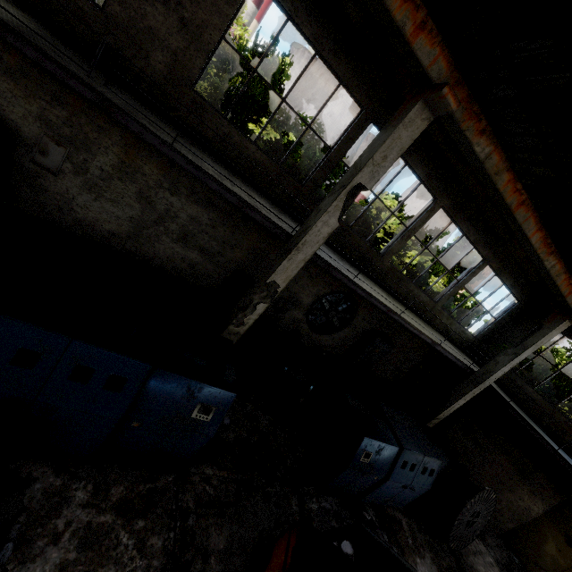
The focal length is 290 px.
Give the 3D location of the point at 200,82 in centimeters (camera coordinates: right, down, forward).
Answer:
(-412, -983, 1382)

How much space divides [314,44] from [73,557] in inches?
403

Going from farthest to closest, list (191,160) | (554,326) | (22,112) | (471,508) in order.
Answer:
(554,326) > (471,508) > (22,112) > (191,160)

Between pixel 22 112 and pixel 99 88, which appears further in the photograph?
pixel 22 112

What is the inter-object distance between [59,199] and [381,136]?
7966 mm

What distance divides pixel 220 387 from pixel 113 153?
20.9ft

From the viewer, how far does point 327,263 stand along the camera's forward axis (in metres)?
7.22

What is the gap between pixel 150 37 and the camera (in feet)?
20.2

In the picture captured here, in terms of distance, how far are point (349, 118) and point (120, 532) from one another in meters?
80.7

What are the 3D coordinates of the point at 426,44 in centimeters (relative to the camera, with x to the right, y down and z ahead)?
(234, -402, 475)

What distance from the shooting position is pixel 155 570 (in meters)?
3.90

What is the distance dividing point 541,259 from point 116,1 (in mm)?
12026

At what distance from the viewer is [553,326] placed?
1026 centimetres

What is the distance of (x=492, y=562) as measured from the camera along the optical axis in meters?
9.56

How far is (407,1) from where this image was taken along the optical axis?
440cm

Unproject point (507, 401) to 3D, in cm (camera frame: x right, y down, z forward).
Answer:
(850, 445, 1098)

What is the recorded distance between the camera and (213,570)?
4328mm

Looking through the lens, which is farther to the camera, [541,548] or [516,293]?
[516,293]

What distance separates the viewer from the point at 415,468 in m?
7.71

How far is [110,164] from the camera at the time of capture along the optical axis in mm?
7234

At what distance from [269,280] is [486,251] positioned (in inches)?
393

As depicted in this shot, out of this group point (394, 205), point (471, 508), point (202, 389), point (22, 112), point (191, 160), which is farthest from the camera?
point (394, 205)

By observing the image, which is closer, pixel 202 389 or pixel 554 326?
pixel 202 389
